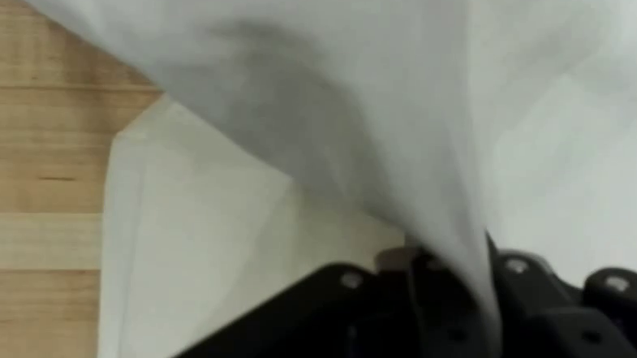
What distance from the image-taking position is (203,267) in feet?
0.777

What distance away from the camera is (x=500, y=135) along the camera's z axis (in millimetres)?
210

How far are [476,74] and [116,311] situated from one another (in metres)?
0.171

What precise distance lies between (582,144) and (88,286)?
20.2 cm

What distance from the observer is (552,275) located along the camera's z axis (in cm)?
12.3

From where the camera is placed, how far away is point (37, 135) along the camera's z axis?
0.720ft

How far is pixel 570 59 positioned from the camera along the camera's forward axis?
0.669ft

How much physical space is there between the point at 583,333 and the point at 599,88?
13.9 centimetres

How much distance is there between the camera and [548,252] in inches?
8.86

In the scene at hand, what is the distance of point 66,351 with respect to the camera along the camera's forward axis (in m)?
0.261

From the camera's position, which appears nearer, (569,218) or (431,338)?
(431,338)

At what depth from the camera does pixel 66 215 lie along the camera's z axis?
0.766ft

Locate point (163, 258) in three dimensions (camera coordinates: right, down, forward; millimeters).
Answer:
(-61, 31, 236)

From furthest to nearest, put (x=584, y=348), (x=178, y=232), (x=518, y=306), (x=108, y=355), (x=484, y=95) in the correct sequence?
(x=108, y=355) → (x=178, y=232) → (x=484, y=95) → (x=518, y=306) → (x=584, y=348)

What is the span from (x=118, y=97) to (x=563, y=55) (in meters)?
0.157

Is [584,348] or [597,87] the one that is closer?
[584,348]

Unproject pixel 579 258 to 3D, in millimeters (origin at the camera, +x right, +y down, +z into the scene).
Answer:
(101, 31, 226)

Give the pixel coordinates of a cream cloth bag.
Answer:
[337, 31]
